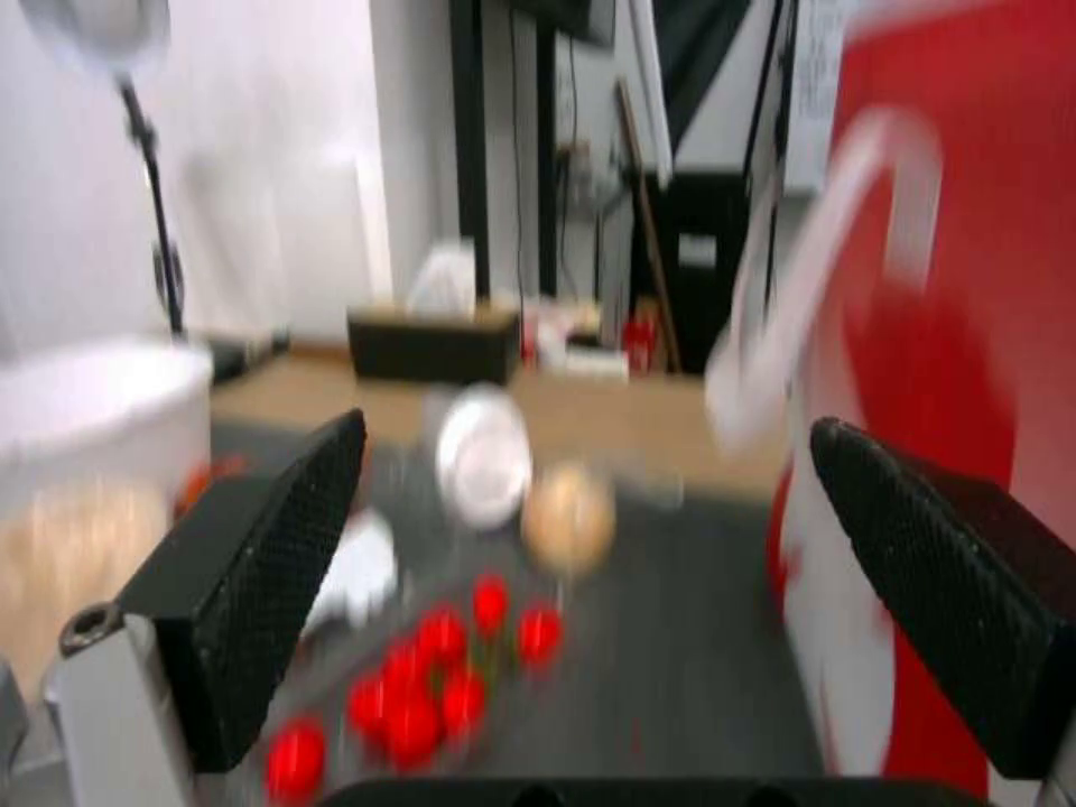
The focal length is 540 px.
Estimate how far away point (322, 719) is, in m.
0.326
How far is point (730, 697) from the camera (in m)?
0.350
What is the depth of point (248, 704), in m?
0.077
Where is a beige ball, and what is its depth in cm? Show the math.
Position in the image: (569, 511)
Edge pixels: (522, 520), (614, 520)
Size in pixels = 614 - 522 = 92 px
Physical size ≈ 7.6 cm
Depth = focal length * physical size / size in pixels = 540 * 7.6 / 92 = 44.6 cm
